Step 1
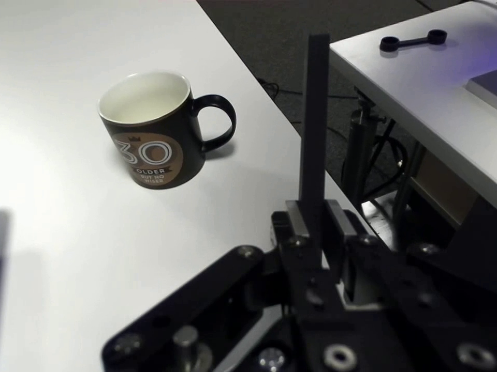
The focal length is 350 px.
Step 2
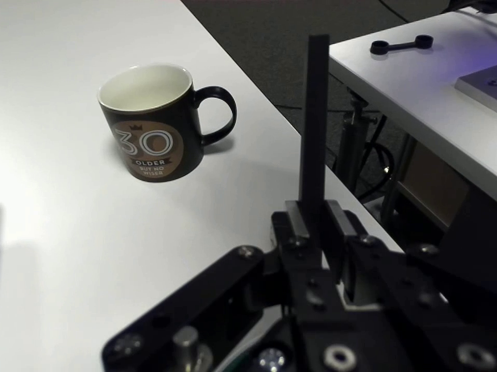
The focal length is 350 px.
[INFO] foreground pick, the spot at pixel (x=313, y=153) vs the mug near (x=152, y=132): spot at pixel (x=313, y=153)
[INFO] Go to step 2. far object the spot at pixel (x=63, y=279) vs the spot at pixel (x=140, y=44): spot at pixel (x=140, y=44)
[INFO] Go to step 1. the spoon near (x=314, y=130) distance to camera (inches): 6.5
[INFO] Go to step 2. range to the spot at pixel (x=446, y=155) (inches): 14.3
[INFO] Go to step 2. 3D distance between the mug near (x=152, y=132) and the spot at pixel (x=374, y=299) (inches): 10.3
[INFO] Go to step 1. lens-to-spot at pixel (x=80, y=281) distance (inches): 12.2
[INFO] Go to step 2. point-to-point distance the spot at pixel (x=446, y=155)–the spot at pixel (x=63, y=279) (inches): 14.9
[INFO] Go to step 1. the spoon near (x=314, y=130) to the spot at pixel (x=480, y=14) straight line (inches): 20.0
